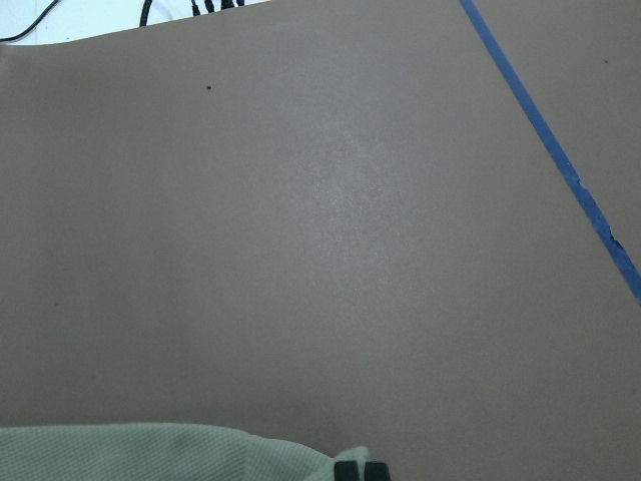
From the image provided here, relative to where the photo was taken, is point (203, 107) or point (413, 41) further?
point (413, 41)

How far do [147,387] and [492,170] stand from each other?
0.806 feet

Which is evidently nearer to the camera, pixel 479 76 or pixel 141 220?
pixel 141 220

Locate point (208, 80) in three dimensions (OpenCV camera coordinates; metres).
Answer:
(-0.083, -0.116, 0.339)

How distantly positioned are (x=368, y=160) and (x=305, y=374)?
144 mm

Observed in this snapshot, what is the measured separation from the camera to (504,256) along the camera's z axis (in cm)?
27.8

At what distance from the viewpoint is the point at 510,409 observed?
24.0cm

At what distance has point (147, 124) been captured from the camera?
32.2 centimetres

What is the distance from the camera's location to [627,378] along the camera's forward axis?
246 millimetres

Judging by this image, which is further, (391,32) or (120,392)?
(391,32)

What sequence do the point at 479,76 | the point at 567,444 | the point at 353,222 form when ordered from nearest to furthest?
the point at 567,444
the point at 353,222
the point at 479,76

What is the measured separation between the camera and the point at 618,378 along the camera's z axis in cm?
24.6

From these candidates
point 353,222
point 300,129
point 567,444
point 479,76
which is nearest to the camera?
point 567,444

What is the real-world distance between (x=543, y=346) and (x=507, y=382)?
30mm

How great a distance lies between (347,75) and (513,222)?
0.519 feet

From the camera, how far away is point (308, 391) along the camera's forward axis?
24.4 cm

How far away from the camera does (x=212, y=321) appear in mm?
261

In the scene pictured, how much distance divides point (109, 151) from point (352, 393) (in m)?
0.222

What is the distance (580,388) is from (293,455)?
15.4 cm

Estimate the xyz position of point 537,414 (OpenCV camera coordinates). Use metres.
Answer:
(0.111, 0.091, 0.239)

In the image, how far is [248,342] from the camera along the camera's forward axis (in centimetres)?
25.6

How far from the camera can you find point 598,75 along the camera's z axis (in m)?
0.340

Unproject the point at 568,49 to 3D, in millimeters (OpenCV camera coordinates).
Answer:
(188, -144, 352)
